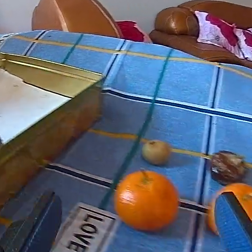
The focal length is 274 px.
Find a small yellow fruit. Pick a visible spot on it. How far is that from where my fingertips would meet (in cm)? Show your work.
Where the fingertips would meet: pixel (139, 199), depth: about 12.9 cm
Small yellow fruit: pixel (157, 152), depth: about 26.4 cm
Forward = object depth - fingertip depth = 26.4 - 12.9 = 13.5 cm
Right of the fingertips: about 1.9 cm
Down from the fingertips: about -0.9 cm
Distance = sqrt(forward^2 + right^2 + down^2) = sqrt(13.5^2 + 1.9^2 + (-0.9)^2) = 13.7 cm
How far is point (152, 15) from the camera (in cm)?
263.1
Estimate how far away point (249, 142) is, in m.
0.309
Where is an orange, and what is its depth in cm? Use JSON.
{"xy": [147, 200], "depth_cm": 18.5}
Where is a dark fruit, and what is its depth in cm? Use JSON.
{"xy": [229, 166], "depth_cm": 24.3}
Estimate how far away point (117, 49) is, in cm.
41.8
